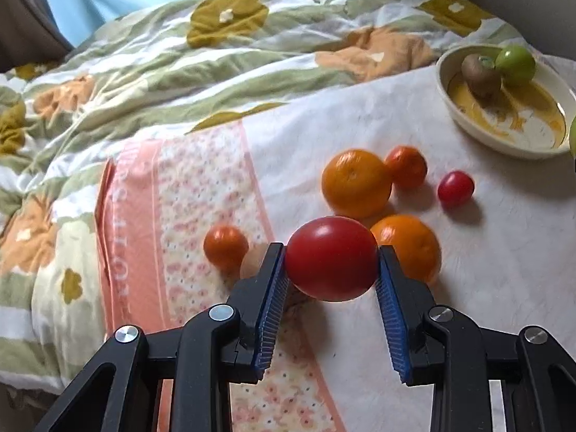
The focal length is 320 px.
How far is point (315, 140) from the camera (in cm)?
33.3
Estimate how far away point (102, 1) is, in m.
1.000
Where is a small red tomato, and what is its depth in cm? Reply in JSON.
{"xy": [455, 189], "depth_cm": 26.1}
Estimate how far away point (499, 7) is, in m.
0.976
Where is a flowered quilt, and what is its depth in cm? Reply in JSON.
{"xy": [177, 61], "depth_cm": 76.2}
